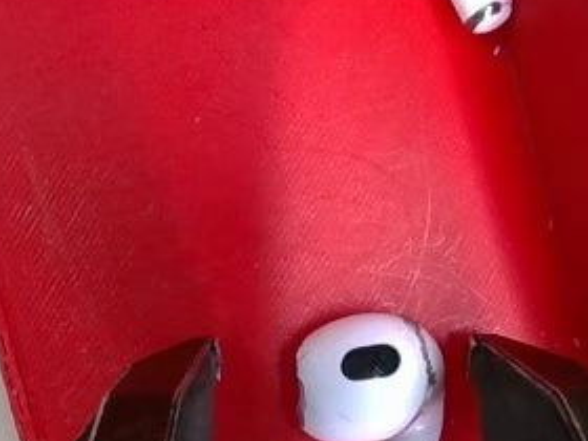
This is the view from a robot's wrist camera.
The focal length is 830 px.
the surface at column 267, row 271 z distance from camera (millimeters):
110
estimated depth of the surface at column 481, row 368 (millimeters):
88
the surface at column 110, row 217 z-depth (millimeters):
110
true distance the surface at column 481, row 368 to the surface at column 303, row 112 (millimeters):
44
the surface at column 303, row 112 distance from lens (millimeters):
113
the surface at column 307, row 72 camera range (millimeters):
114
